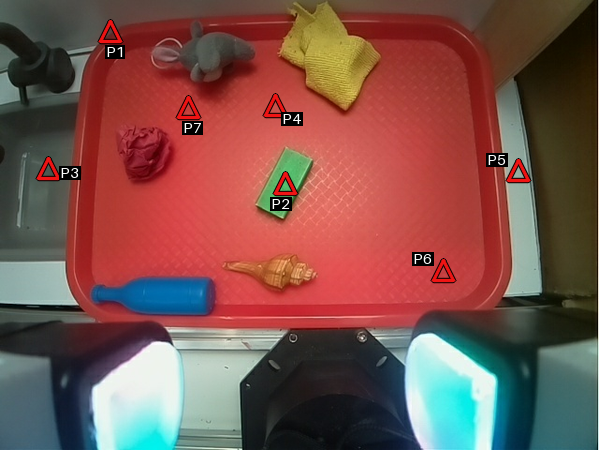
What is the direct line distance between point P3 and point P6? 43.0cm
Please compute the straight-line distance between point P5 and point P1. 44.9cm
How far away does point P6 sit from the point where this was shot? 28.3cm
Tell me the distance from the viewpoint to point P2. 28.1cm
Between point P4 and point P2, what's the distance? 8.5cm
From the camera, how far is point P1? 31.2cm
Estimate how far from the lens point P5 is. 29.3cm
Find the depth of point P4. 30.5cm
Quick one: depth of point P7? 30.9cm
